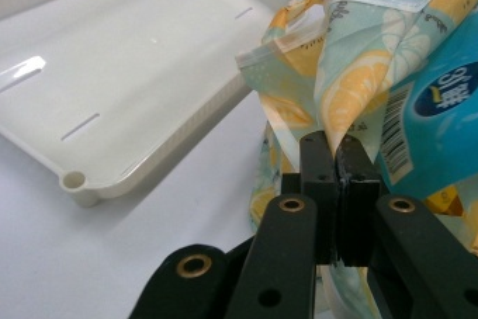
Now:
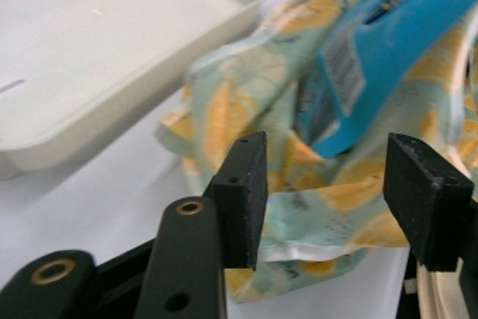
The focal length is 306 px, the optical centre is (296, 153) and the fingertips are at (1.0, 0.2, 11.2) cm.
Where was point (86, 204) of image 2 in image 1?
[155, 227]
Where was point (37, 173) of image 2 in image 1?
[115, 199]
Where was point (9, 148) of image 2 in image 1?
[104, 185]
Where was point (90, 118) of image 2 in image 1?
[164, 146]
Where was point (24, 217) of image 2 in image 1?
[107, 240]
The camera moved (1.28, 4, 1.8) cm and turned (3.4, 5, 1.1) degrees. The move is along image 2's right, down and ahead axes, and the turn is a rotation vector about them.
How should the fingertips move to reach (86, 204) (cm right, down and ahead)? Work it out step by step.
Match in image 1: (155, 227)
Lens distortion: small
Without the rotation = (155, 227) rotated by (-3.4, -5, -1.1) degrees = (120, 254)
Disparity in y = 254 - 204 = 50 px
Pixels from centre = 254 - 153 = 101 px
Depth = (focal length · move down - pixels from centre · move ahead) / disparity = (306 · 4 - 101 · 1.8) / 50 = (1224 - 181.8) / 50 = 1042.2 / 50 = 20.8 cm
Right of the camera = (x - centre x) · depth / focal length = (86 - 296) · 20.8 / 306 = -14.3 cm
Down from the camera = (y - centre y) · depth / focal length = (204 - 153) · 20.8 / 306 = 3.5 cm
Offset = (right, down, depth) - fingertips = (-14.3, 3.5, 20.8) - (1.0, 0.2, 11.2) = (-15.3, 3.3, 9.6) cm
Would closing now pinch that exact spot? no
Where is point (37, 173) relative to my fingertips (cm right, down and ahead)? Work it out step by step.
Match in image 1: (115, 199)
Lens distortion: small
Without the rotation = (115, 199) rotated by (-3.4, -5, -1.1) degrees = (76, 225)
Disparity in y = 225 - 173 = 52 px
Pixels from centre = 225 - 153 = 72 px
Depth = (focal length · move down - pixels from centre · move ahead) / disparity = (306 · 4 - 72 · 1.8) / 52 = (1224 - 129.6) / 52 = 1094.4 / 52 = 21.0 cm
Right of the camera ≈ -18.0 cm
Down from the camera ≈ 1.4 cm
Offset = (right, down, depth) - fingertips = (-18.0, 1.4, 21.0) - (1.0, 0.2, 11.2) = (-19.0, 1.2, 9.8) cm
Would closing now pinch that exact spot? no
